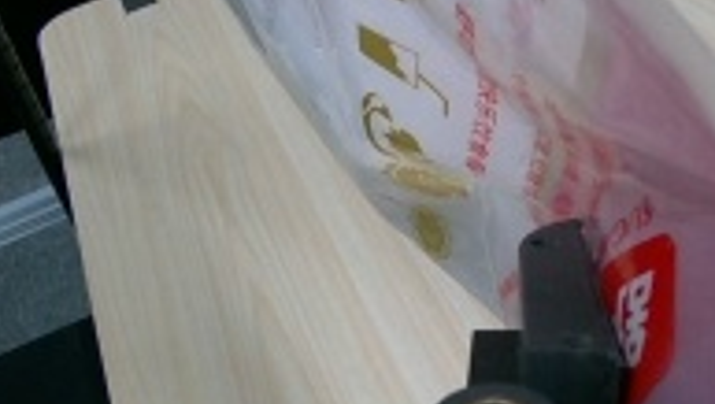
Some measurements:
Judging from the image, how far is the point at (x=213, y=179) from the bag at (x=557, y=109)?
Answer:
32.3 centimeters
How much farther from the camera is the point at (x=83, y=357) than the bag at (x=557, y=109)?
Answer:
37.6 centimeters
Tell me which of the point at (x=24, y=202) and the point at (x=68, y=90) sits nearer to the lens.
Answer:
the point at (x=68, y=90)
Estimate depth: the point at (x=698, y=328).
Answer:
7.0 centimeters
The point at (x=246, y=164) is how far from the camera?
Answer:
42.2 centimeters
Give the depth of the point at (x=38, y=331) relative to the camera.
Answer:
127.6 centimeters
